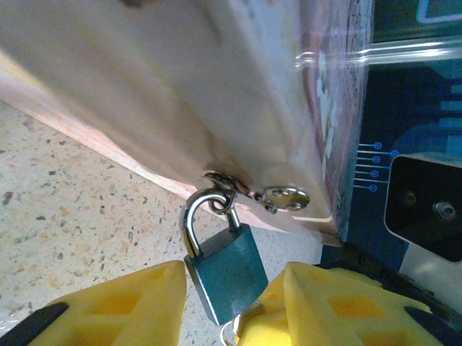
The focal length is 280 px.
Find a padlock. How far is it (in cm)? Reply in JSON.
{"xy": [236, 282], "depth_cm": 9.1}
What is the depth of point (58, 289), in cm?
10.4
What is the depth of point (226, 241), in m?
0.094
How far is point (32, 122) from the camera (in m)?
0.090
